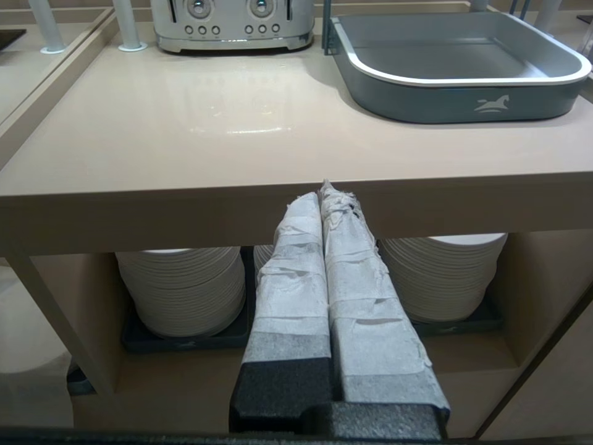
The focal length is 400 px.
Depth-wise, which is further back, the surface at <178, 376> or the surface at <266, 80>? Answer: The surface at <178, 376>.
